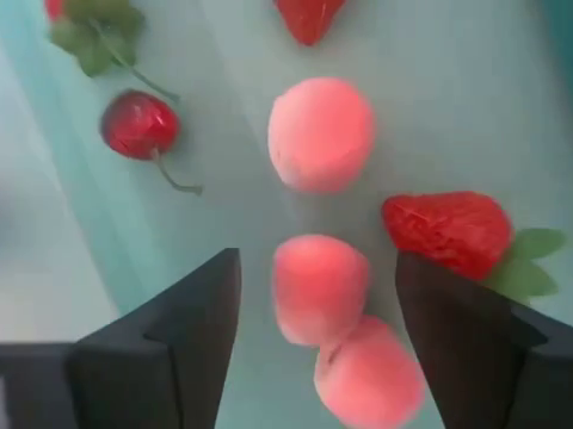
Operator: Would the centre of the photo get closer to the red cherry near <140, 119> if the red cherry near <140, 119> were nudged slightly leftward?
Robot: no
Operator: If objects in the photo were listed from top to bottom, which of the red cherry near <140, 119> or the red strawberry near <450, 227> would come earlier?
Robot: the red cherry
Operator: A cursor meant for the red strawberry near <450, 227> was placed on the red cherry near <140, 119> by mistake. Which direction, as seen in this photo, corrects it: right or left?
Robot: right
